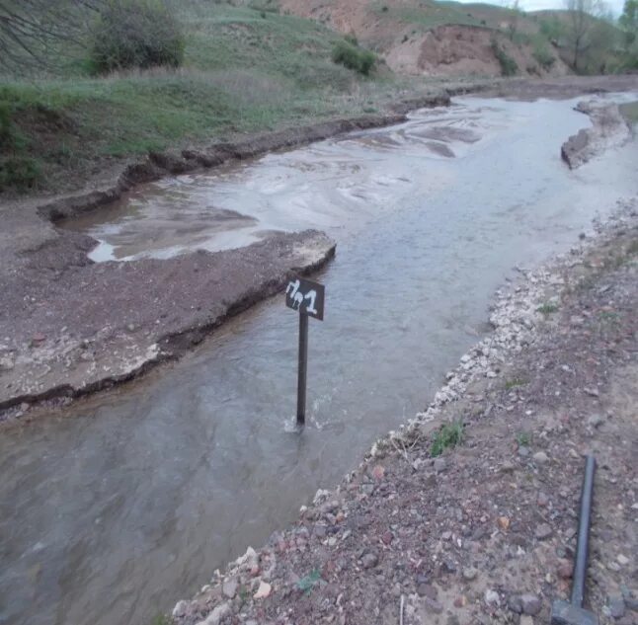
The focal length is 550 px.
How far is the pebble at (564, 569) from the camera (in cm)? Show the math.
Endpoints: (564, 559), (564, 580)
Real span ≈ 13.2 cm
Span in the image = 580 - 559 = 21 px
Distance = focal length · real span / span in the image = 550 · 13.2 / 21 = 345.7 cm
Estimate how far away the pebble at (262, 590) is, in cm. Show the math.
Endpoints: (266, 582), (257, 599)
Real span ≈ 12.8 cm
Span in the image = √((266 - 257)² + (599 - 582)²) = 19 px
Distance = focal length · real span / span in the image = 550 · 12.8 / 19 = 370.5 cm
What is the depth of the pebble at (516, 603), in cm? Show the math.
Endpoints: (516, 594), (516, 613)
Real span ≈ 11.0 cm
Span in the image = 613 - 594 = 19 px
Distance = focal length · real span / span in the image = 550 · 11.0 / 19 = 318.4 cm
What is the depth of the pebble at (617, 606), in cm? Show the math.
Endpoints: (616, 594), (616, 618)
Real span ≈ 14.1 cm
Span in the image = 618 - 594 = 24 px
Distance = focal length · real span / span in the image = 550 · 14.1 / 24 = 323.1 cm
